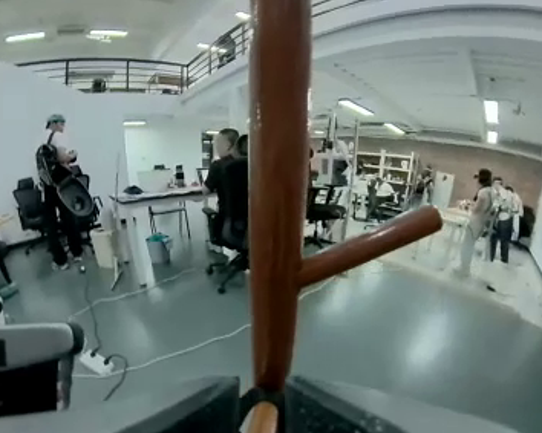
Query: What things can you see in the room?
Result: I can see a brown wooden rack or pole with a peg, several people, office chairs, desks, a power strip with cables, a bin, shelves and an upper railing.
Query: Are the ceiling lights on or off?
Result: They are on.
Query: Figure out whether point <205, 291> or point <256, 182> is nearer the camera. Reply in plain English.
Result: Point <256, 182>, by the look of it.
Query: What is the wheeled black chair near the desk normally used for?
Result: It is normally used for sitting on while working at a desk.
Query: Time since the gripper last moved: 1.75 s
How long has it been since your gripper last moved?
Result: 1.75 s
